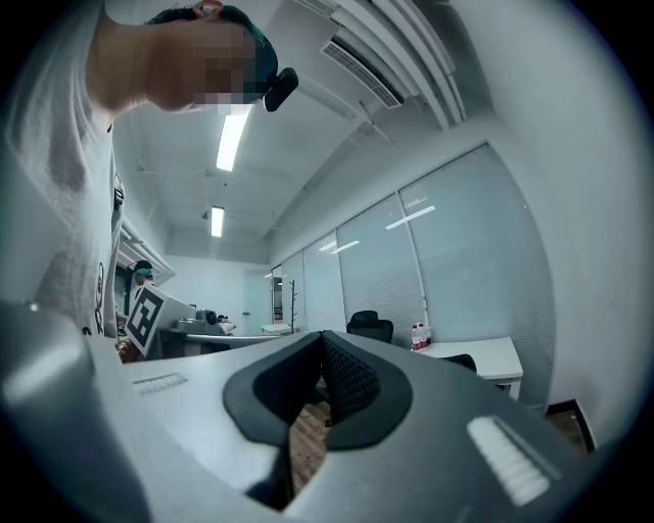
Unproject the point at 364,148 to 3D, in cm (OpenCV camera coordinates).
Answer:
(50.9, -155.0, 184.4)

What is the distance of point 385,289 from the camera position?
1551 mm

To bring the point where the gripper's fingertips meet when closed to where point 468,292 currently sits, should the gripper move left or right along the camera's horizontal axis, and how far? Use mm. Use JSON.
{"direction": "right", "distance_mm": 1089}

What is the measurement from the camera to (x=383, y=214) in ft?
5.392

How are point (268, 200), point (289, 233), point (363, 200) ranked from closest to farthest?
point (363, 200)
point (268, 200)
point (289, 233)

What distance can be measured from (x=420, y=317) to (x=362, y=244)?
3.418 ft

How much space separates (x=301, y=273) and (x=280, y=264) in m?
1.202

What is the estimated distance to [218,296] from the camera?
3474 millimetres

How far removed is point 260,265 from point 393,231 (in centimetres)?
388.6

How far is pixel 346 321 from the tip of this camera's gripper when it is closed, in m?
1.991

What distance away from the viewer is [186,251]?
314.2cm

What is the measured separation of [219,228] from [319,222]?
1.976 metres

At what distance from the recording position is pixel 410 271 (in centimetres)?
135.6

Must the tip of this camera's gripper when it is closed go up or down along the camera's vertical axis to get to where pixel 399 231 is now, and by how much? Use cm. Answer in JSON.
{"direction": "up", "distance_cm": 34.7}

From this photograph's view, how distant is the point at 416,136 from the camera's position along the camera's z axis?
1.254 metres

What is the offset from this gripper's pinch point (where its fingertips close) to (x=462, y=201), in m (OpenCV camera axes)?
(1.114, -0.533, 0.880)

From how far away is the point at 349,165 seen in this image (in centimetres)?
206.0

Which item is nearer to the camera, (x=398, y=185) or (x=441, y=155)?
(x=441, y=155)

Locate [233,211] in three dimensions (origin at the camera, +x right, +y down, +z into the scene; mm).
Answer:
(-2012, -1030, 2929)

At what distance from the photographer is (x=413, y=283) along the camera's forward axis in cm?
132.0

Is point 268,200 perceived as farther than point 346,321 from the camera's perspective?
Yes

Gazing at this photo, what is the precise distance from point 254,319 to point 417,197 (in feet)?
14.800

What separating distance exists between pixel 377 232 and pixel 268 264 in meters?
3.659

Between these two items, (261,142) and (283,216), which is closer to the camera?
(261,142)

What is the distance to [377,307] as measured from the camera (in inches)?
63.18

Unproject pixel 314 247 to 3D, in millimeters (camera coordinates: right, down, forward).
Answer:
(-239, -220, 2729)

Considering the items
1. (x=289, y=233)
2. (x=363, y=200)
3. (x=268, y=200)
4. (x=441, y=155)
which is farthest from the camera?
(x=289, y=233)
